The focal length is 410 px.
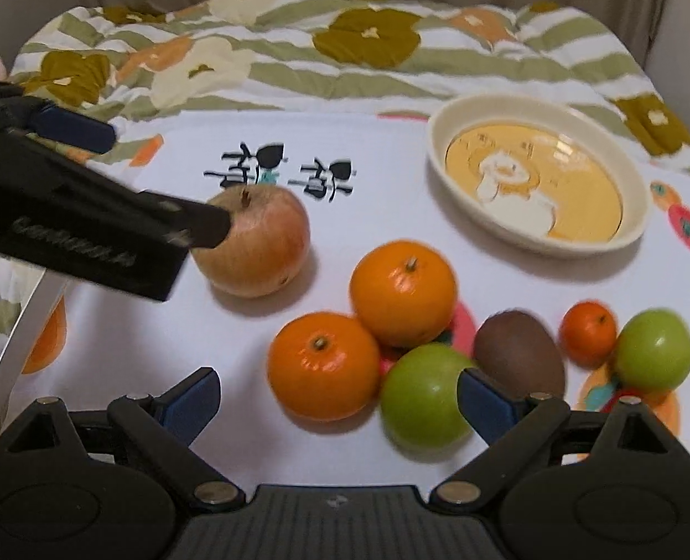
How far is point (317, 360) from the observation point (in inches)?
7.66

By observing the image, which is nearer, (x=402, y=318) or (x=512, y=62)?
(x=402, y=318)

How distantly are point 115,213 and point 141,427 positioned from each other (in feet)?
0.190

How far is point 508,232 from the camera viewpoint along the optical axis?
0.253 meters

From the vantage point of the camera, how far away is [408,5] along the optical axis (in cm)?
104.7

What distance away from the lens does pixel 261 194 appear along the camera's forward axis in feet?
0.771

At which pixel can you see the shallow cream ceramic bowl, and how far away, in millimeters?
(634,195), 283 millimeters

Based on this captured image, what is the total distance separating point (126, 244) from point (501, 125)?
365 mm

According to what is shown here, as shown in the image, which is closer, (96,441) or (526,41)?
(96,441)

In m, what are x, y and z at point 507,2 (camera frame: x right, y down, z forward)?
(0.543, -0.914, 1.059)

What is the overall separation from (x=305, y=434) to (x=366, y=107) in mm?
644

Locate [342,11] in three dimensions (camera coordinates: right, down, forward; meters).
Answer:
(-0.003, -0.704, 0.920)

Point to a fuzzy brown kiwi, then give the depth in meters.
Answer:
(519,352), 0.200 meters

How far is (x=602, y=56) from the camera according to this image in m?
0.787

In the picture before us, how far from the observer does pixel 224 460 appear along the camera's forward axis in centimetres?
20.3

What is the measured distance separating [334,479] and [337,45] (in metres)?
0.914

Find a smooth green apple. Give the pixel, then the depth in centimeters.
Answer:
[424,394], 18.3 centimeters

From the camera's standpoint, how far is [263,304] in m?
0.261

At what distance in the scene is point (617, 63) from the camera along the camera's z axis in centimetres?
76.7

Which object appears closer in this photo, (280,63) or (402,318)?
(402,318)
